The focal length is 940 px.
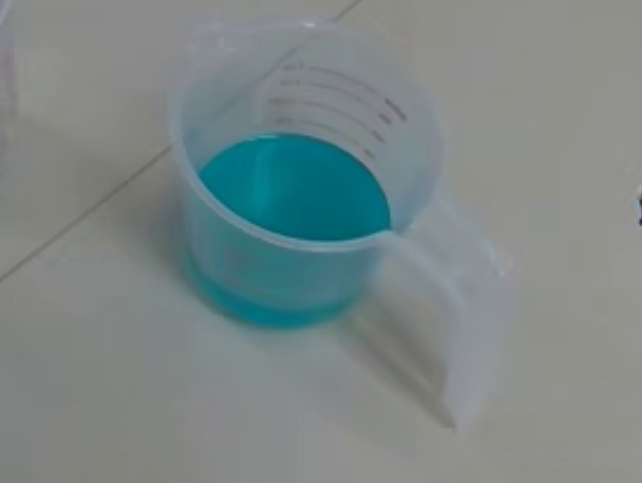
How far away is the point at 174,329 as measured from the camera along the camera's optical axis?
354 millimetres

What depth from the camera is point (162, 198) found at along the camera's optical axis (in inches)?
15.11

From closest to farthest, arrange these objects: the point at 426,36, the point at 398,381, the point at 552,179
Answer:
1. the point at 398,381
2. the point at 552,179
3. the point at 426,36

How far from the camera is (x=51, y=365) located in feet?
1.119

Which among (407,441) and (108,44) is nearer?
(407,441)

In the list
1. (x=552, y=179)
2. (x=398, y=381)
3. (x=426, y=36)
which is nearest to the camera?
(x=398, y=381)

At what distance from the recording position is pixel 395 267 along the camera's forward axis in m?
0.380

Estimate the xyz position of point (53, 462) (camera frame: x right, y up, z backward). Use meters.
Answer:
(-0.090, -0.074, -0.323)

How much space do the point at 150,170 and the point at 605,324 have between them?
0.196m

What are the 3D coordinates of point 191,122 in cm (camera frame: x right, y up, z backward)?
(-4.6, 4.3, -33.2)

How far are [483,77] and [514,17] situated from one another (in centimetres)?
4.7

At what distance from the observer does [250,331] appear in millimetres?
358

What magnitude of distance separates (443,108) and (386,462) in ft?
0.556

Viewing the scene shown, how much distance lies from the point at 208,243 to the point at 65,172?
0.103 m

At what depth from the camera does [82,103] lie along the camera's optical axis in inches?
15.94

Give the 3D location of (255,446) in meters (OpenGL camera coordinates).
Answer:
(-0.023, -0.071, -0.335)

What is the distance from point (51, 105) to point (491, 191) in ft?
0.638

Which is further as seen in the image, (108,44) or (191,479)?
(108,44)

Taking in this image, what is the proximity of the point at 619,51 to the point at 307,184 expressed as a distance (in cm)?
19.6

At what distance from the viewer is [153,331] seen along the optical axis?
35.3 centimetres

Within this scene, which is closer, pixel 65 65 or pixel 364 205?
pixel 364 205

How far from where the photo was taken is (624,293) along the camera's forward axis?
38.5cm

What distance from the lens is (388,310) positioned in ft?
1.211
